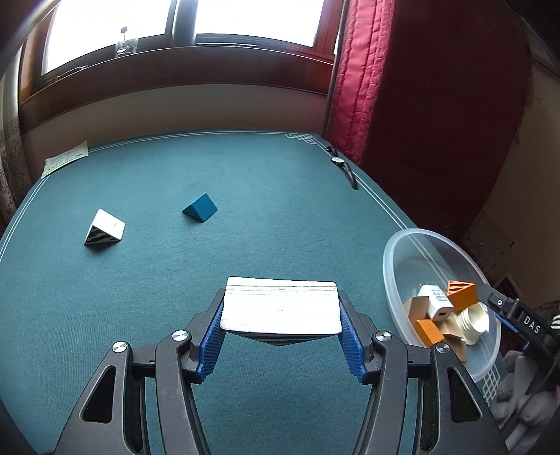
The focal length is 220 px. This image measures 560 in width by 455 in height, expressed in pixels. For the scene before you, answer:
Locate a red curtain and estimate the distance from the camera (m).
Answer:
[420, 105], 0.373 m

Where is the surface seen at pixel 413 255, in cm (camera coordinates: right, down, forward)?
(19.8, 2.7, 27.5)

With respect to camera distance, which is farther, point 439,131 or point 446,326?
point 439,131

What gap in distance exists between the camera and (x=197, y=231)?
238mm

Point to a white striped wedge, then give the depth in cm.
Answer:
[104, 228], 18.6 cm

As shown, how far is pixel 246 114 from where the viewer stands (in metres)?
0.526

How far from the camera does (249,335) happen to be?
0.304 feet

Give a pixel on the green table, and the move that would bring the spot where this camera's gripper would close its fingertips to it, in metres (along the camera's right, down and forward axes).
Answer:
(245,182), offset (-0.054, -0.121, 0.197)

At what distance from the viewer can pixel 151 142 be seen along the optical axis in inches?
15.44

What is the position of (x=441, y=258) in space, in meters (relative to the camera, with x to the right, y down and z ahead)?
(0.268, 0.036, 0.283)

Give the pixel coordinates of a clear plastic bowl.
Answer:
(399, 252)

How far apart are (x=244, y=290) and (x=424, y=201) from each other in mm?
777

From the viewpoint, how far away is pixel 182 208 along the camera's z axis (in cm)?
26.1

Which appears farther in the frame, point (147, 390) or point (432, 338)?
point (432, 338)

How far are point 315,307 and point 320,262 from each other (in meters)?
0.143

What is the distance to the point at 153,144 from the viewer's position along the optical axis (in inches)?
15.28

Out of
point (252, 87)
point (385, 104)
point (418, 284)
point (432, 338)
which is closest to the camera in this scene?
point (432, 338)

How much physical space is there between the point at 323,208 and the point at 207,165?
213 millimetres

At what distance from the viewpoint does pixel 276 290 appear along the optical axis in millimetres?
103

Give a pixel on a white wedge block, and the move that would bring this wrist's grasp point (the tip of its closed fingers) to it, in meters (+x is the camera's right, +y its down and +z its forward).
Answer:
(281,308), offset (0.001, -0.002, -0.033)

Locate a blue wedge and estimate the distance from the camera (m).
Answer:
[200, 207], 0.249 m

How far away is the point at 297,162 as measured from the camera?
1.346 feet

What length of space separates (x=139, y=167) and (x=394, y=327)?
0.452m
